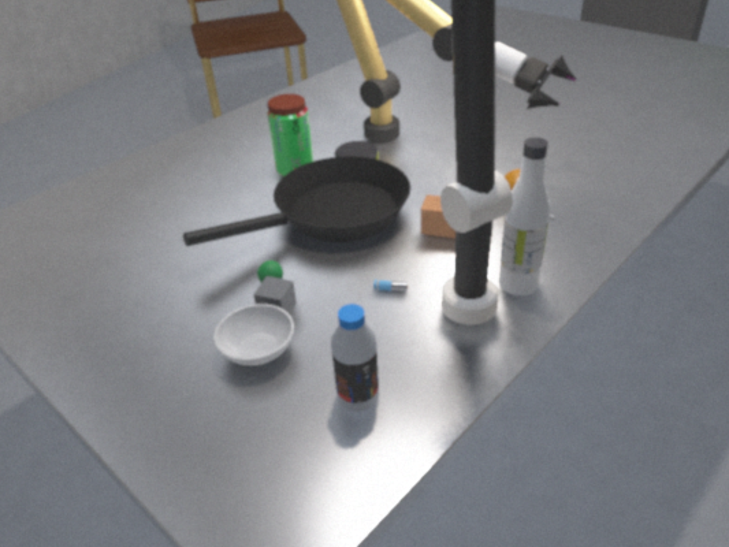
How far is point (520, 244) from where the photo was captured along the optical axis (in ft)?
2.846

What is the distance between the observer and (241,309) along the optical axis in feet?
2.874

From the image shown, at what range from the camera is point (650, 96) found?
143.7 centimetres

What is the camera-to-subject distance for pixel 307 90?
1.562m

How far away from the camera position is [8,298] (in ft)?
3.205

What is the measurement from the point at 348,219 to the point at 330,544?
0.584 meters

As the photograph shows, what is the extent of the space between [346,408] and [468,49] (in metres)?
0.437

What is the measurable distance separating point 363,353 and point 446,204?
22.3 cm

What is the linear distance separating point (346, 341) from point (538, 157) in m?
0.340

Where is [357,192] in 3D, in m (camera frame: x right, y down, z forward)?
(-0.013, -0.151, 1.165)

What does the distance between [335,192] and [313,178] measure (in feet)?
0.168

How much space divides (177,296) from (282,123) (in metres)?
0.387

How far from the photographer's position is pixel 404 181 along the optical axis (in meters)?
1.120

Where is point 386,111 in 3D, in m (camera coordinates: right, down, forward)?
(0.045, -0.335, 1.295)

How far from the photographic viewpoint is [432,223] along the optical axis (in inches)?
40.81

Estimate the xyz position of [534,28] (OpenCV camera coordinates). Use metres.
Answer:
(0.500, -0.725, 1.849)

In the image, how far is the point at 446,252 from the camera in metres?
1.013

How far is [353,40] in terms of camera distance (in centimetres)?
123.1
